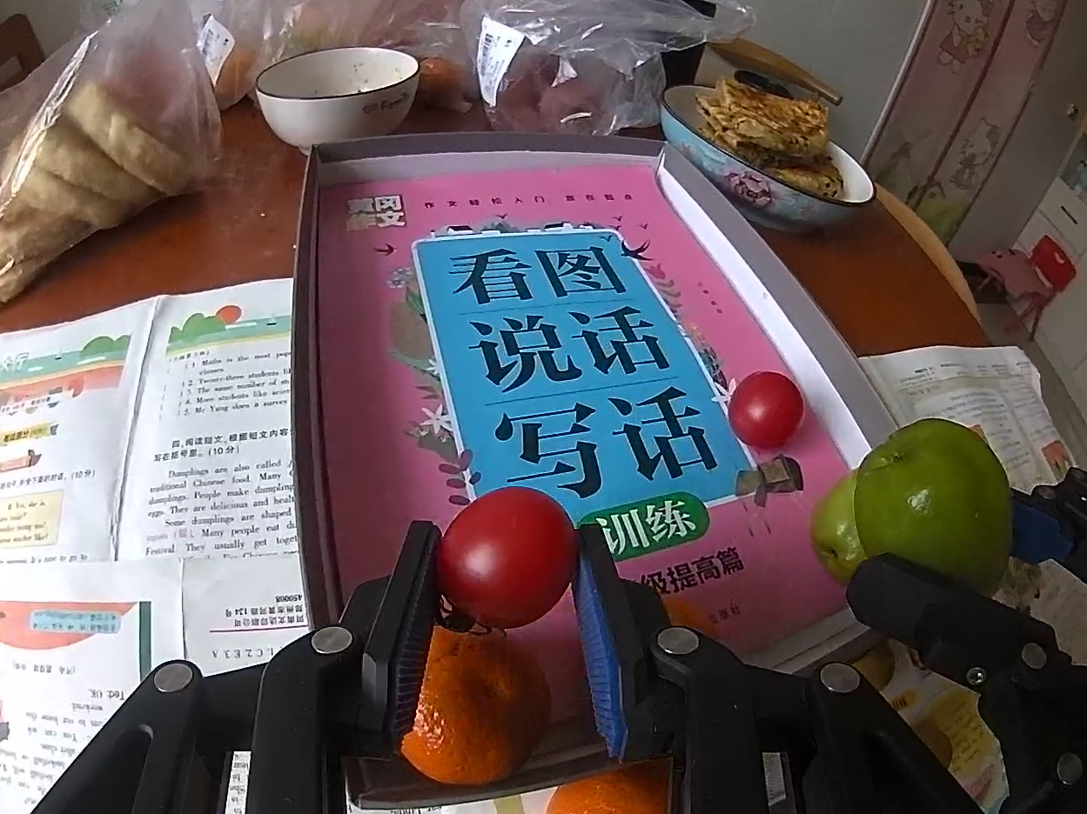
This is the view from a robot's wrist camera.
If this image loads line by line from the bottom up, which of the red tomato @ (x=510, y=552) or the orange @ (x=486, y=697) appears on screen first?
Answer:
the orange
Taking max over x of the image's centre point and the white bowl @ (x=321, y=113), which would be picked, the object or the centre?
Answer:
the centre
